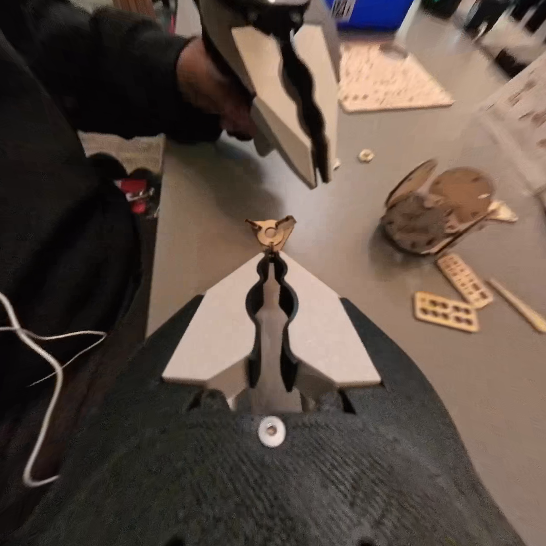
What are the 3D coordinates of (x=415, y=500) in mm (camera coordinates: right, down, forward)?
(25, 40, 41)

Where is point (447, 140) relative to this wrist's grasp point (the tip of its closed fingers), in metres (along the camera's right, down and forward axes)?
(0.241, -0.169, 0.163)

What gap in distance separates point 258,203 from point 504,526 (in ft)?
0.77

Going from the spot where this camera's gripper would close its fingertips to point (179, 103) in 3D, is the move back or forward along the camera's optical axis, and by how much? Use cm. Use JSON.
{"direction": "forward", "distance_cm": 7.3}

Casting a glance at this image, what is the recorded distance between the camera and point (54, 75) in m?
0.23

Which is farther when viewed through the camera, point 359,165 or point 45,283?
point 359,165

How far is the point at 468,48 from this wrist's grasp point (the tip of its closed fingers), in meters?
0.65

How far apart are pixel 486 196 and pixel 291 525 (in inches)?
10.29

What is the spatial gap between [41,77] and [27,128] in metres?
0.09

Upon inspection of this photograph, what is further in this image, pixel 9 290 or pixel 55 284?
pixel 55 284

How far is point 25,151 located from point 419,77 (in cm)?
52.9

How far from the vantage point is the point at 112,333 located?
0.24 m

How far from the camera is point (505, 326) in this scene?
0.20m

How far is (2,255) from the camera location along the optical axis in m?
0.17

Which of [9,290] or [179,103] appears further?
[179,103]

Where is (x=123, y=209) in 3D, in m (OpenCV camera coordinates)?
(-0.178, -0.076, 0.272)

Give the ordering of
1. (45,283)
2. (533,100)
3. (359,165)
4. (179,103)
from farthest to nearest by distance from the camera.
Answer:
(533,100)
(359,165)
(179,103)
(45,283)

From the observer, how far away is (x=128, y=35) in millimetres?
211

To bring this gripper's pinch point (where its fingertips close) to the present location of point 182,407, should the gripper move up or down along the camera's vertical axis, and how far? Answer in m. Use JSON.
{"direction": "down", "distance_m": 0.048}

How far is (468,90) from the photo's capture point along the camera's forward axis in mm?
380

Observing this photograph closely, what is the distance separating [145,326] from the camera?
251mm

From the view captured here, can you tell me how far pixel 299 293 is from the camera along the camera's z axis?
9.7cm

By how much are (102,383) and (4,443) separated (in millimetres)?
73

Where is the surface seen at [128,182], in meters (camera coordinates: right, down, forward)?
(-0.194, -0.121, 0.307)

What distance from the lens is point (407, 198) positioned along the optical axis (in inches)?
7.44

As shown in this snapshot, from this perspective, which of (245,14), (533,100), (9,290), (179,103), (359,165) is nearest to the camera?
(245,14)
